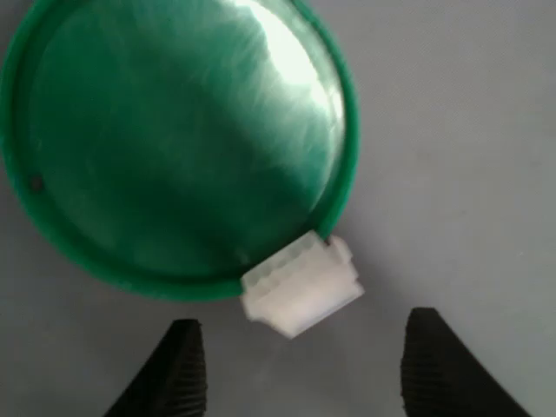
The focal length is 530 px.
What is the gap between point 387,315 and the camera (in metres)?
0.157

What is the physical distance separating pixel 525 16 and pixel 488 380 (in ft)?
0.298

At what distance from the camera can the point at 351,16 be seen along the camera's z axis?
0.128 metres

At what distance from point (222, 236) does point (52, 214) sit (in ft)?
0.140

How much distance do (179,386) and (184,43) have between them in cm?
7.7

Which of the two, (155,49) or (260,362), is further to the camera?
(260,362)

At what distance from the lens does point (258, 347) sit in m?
0.157

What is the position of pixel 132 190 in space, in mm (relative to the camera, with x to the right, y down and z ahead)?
(-37, -5, 135)

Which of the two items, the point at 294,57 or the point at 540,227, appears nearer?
the point at 294,57

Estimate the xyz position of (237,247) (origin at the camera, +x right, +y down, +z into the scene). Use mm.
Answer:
(-11, 10, 143)

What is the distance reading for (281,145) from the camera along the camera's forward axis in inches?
5.30

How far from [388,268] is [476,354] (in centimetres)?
4.3

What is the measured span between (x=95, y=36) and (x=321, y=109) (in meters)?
0.056

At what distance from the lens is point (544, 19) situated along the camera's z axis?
0.431 feet

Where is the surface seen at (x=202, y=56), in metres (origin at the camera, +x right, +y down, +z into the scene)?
(-0.018, -0.037, 0.126)

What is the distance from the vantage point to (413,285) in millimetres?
155

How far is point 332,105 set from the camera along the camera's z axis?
0.132 metres

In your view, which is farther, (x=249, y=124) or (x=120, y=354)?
(x=120, y=354)

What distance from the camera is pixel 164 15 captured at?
12.3 centimetres

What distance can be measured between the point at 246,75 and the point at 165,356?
0.068 m

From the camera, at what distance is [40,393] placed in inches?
6.13
